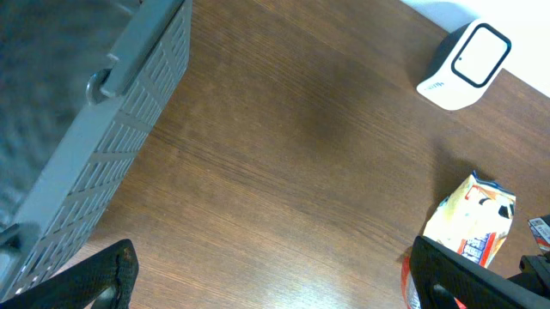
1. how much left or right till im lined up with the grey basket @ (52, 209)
119 mm to the left.
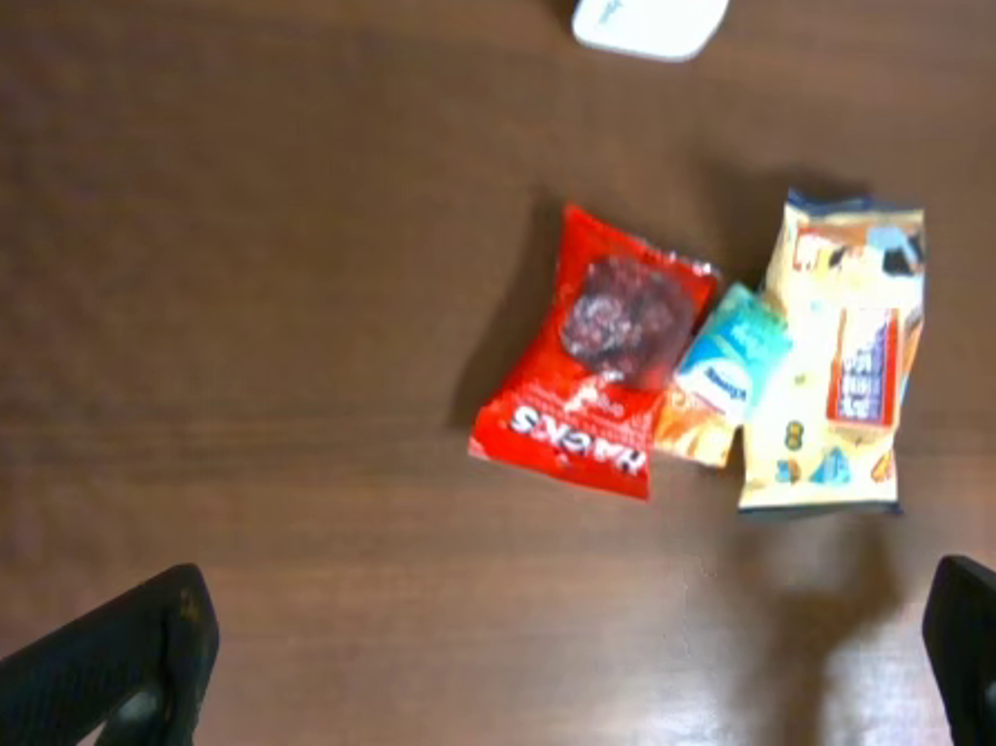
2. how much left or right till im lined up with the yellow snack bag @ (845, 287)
176 mm to the right.
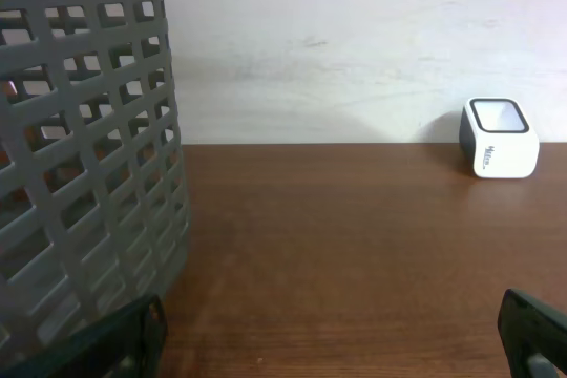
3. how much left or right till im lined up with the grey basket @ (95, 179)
138 mm to the left.
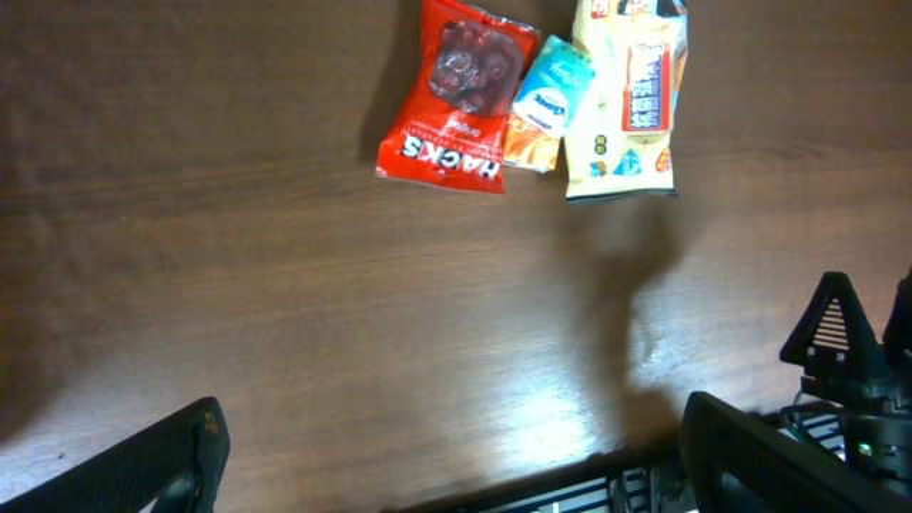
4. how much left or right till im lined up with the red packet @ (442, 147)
13 mm to the left.
